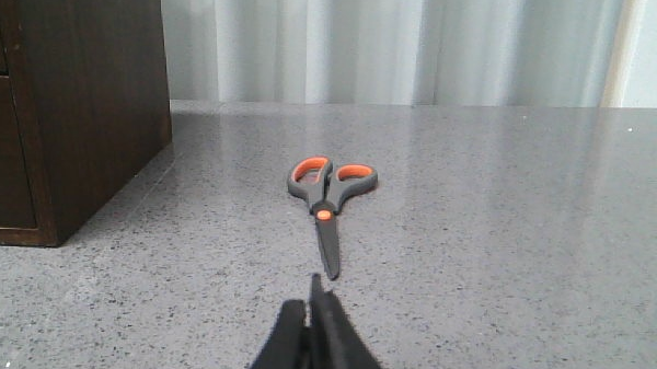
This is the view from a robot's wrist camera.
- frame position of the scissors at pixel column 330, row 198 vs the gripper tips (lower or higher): Higher
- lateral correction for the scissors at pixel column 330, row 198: Right
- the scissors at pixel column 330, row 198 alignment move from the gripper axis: Right by 1.6 cm; down by 8.5 cm
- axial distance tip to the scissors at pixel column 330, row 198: 30.0 cm
